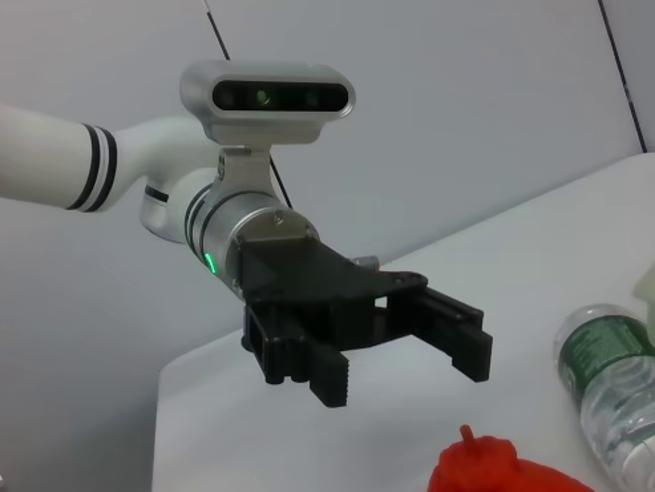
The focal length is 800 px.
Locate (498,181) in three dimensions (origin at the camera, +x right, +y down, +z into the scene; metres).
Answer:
(0.190, -0.072, 0.889)

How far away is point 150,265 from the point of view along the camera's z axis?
83.2 cm

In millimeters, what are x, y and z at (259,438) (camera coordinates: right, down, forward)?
(-51, 143, 608)

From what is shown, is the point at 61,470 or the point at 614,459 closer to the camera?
the point at 614,459

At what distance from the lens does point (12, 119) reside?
18.30 inches

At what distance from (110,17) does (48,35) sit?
0.06m

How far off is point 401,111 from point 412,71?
0.140ft

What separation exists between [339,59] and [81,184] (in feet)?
1.30

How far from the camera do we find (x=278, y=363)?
13.10 inches

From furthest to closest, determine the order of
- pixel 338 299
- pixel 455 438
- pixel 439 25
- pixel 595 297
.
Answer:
pixel 439 25 > pixel 595 297 > pixel 455 438 > pixel 338 299

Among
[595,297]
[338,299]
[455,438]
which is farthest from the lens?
[595,297]

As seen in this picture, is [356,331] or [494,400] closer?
[356,331]

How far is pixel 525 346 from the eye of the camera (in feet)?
1.91

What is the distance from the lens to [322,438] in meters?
0.57

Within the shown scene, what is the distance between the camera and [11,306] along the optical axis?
81.3 centimetres

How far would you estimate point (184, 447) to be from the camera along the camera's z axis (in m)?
0.64

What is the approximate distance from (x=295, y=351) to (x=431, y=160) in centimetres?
56.3

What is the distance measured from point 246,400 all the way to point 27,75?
371 millimetres

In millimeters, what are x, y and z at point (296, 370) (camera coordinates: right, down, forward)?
(-13, 52, 336)

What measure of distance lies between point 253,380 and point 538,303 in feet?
0.84

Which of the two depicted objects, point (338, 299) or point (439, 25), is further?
point (439, 25)

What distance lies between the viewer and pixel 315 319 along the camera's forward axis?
36.0 centimetres

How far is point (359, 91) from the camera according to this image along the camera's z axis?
0.83m
